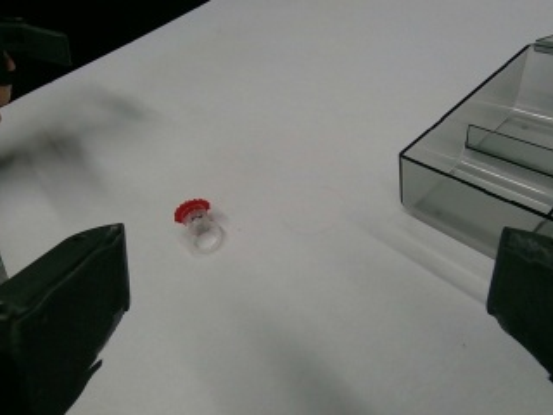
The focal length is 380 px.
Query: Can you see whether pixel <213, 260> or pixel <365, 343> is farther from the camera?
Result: Pixel <213, 260>
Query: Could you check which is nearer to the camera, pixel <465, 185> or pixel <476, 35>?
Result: Pixel <465, 185>
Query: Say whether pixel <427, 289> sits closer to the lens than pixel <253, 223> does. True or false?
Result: True
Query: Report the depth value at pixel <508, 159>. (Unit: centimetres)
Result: About 21.6 cm
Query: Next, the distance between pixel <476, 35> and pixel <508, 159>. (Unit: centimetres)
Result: About 16.2 cm
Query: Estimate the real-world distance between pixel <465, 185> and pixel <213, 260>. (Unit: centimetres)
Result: About 13.8 cm
